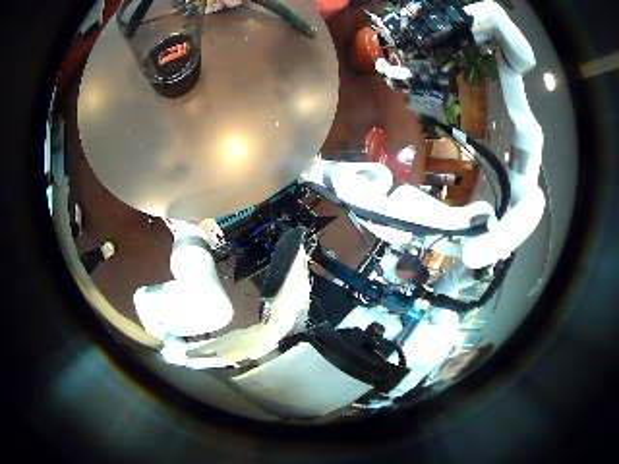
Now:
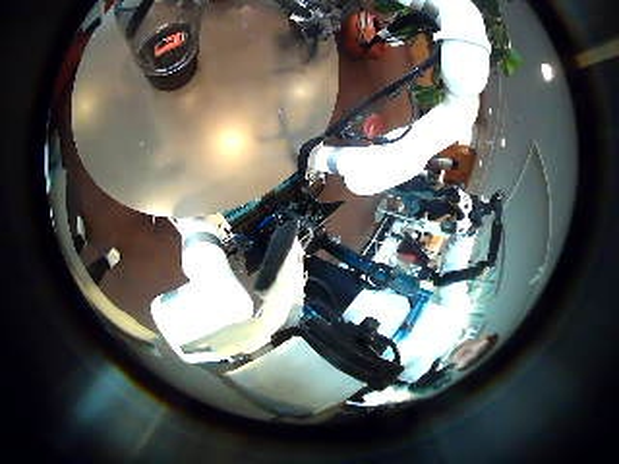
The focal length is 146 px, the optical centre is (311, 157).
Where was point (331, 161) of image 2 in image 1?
[327, 175]
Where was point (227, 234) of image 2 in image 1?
[219, 240]
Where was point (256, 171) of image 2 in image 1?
[251, 180]
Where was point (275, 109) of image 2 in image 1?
[275, 121]
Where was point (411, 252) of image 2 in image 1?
[410, 268]
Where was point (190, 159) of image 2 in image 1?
[189, 163]
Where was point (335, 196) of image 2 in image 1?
[329, 210]
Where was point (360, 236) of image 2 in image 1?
[358, 251]
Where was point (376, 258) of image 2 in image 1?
[371, 275]
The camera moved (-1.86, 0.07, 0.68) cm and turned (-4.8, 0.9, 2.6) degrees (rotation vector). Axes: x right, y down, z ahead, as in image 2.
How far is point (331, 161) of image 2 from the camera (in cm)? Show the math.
Match in image 1: (327, 175)
Lens distortion: small
With the camera's turn undone = (327, 175) rotated by (4.8, -0.9, -2.6) degrees = (325, 162)
Disparity in x = 325 - 331 = -6 px, too small to triangulate
Depth ≈ 46.8 cm
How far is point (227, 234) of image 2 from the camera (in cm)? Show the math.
Match in image 1: (219, 240)
Lens distortion: too large to triangulate
Depth ≈ 38.0 cm
